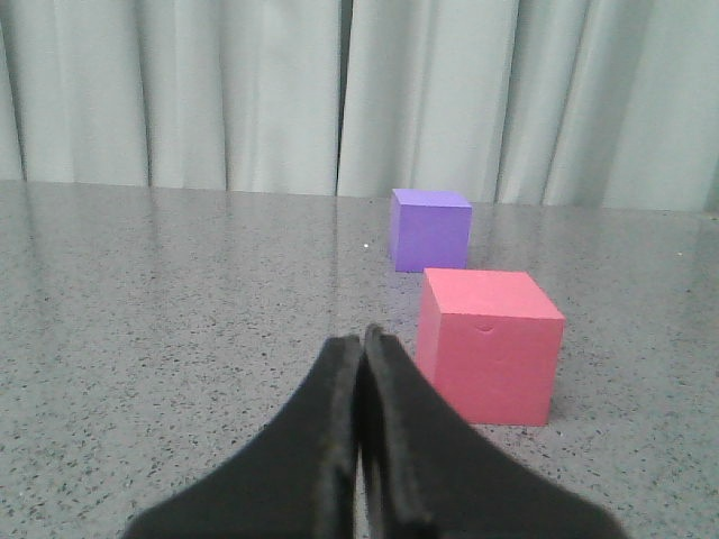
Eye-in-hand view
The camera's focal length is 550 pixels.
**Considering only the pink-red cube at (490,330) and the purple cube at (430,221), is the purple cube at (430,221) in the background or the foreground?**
the background

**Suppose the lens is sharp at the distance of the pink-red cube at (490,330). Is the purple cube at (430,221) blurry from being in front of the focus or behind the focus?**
behind the focus

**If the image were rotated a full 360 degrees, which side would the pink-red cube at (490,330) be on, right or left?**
right

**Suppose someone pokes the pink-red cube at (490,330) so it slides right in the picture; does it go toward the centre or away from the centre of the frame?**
away from the centre

